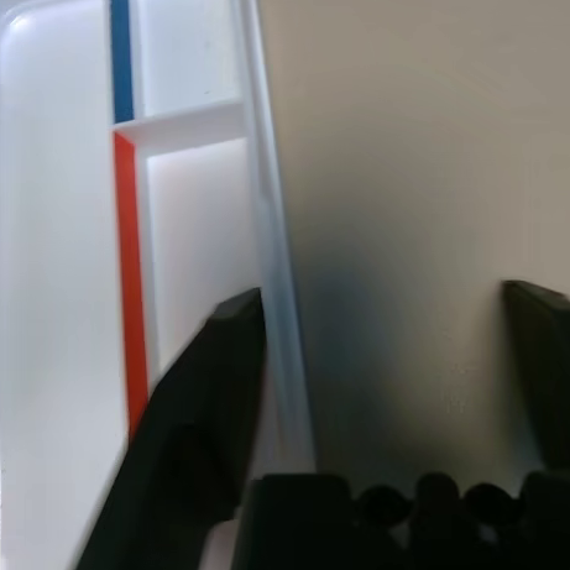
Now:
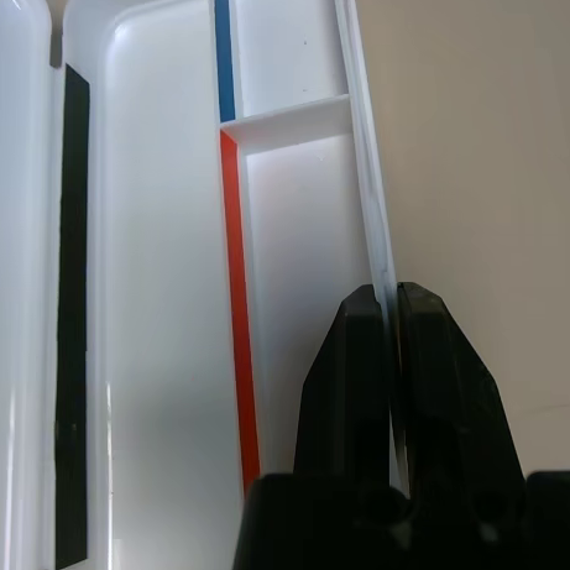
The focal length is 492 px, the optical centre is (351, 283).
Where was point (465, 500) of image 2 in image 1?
on the gripper
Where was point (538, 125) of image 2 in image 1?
out of view
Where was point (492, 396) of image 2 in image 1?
on the gripper
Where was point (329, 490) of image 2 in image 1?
on the gripper
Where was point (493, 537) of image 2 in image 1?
on the gripper
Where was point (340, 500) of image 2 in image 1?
on the gripper
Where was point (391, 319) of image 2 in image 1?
on the gripper
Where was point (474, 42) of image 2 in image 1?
out of view
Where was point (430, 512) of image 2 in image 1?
on the gripper
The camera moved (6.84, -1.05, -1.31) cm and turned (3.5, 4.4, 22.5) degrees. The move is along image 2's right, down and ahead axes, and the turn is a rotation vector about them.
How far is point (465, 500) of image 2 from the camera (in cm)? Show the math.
In image 1: it moves with the camera, so can't triangulate
Depth ≈ 6.2 cm
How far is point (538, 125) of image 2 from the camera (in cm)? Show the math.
In image 1: out of view, so can't triangulate
Depth ≈ 13.8 cm
